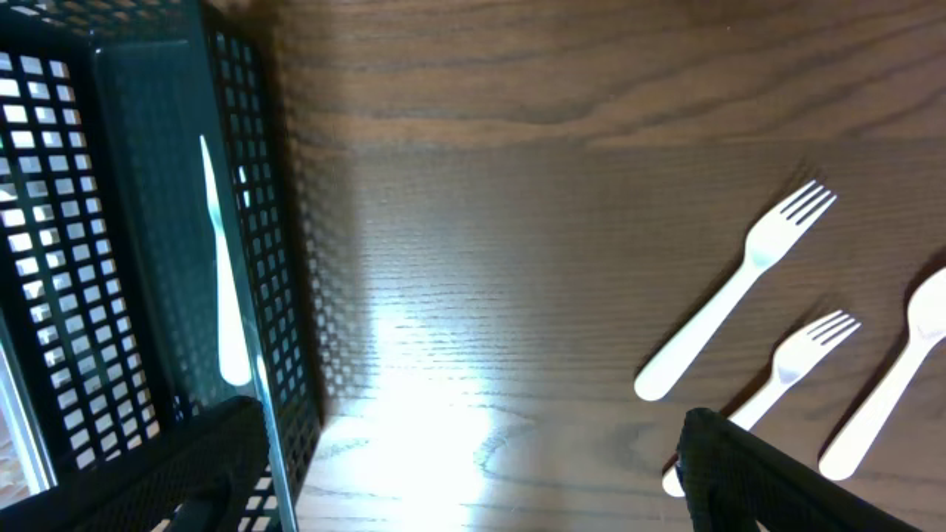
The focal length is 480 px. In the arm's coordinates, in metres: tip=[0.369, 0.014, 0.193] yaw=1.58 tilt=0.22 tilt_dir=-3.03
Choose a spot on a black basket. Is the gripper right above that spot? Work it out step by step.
Black basket: pixel (133, 79)
Going straight down, the gripper lands at: (478, 250)
Error right in the picture ≈ -0.200 m
Error up in the picture ≈ 0.101 m
Picture right, in the arm's axes = (cos(yaw), sin(yaw)) = (cos(1.58), sin(1.58)) = (-0.009, 1.000)
Picture up, in the arm's axes = (-sin(yaw), cos(yaw)) = (-1.000, -0.009)
Move = error right × picture right + error up × picture up = -0.200 × (-0.009, 1.000) + 0.101 × (-1.000, -0.009) = (-0.099, -0.201) m
New position = tip + move = (0.369, 0.014) + (-0.099, -0.201) = (0.270, -0.187) m
Length of the move = √((-0.099)² + (-0.201)²) = 0.224 m
Lined up (within 0.02 m)? 0.224 ≥ 0.02, so no
